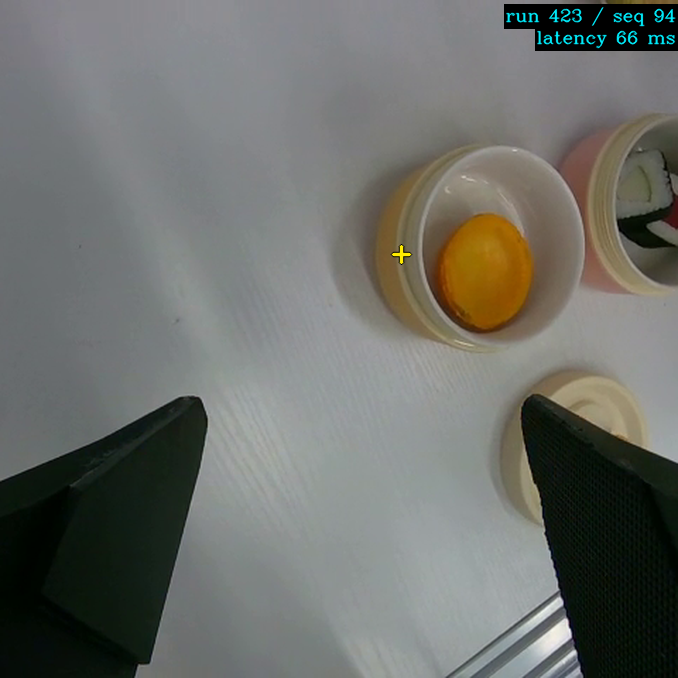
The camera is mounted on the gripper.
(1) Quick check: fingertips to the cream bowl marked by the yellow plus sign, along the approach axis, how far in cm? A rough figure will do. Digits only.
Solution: 14
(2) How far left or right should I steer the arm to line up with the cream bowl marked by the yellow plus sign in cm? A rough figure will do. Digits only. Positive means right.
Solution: 2
